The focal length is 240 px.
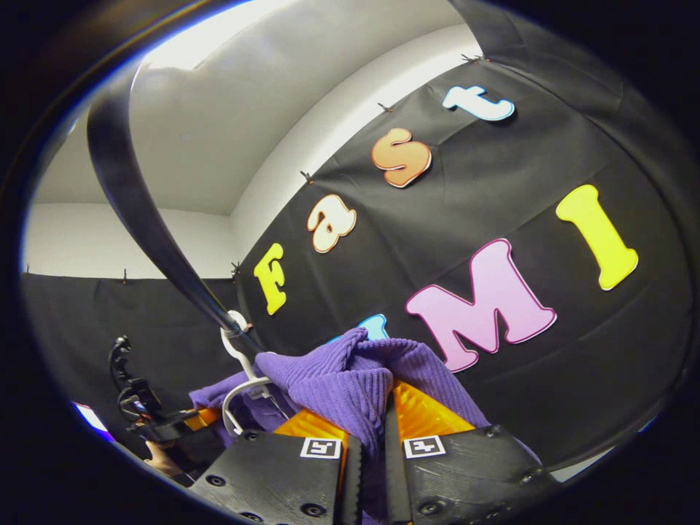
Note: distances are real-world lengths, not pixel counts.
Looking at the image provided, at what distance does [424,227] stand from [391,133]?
46.4 cm

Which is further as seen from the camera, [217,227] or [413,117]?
[217,227]

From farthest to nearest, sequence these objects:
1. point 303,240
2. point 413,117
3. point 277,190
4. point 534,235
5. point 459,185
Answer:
1. point 277,190
2. point 303,240
3. point 413,117
4. point 459,185
5. point 534,235

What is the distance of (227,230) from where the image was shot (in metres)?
2.156

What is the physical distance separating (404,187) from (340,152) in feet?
1.376

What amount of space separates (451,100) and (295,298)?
3.559ft

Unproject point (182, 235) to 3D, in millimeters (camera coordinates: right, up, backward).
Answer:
(-1655, 313, -1840)

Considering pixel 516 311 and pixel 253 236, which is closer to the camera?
pixel 516 311

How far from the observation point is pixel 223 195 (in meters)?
2.187

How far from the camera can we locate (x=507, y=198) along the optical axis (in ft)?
1.545

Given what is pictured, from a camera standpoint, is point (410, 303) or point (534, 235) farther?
point (410, 303)

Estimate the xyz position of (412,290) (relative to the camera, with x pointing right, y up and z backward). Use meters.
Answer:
(0.173, -0.089, -0.627)

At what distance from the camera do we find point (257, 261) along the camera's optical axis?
1158 millimetres

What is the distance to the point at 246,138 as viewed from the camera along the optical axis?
1.700 metres

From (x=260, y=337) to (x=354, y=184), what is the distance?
93.3cm

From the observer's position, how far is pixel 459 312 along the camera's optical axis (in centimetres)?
52.6

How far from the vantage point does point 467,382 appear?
1.563 ft

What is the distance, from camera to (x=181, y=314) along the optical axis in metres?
1.032

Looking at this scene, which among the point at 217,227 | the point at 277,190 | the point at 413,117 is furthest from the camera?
the point at 217,227

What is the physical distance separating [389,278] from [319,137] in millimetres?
1425

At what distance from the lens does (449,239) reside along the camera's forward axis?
572 mm

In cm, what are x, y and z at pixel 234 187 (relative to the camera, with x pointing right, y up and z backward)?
(-126.0, 92.1, -217.1)

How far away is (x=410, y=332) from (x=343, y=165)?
29.86 inches
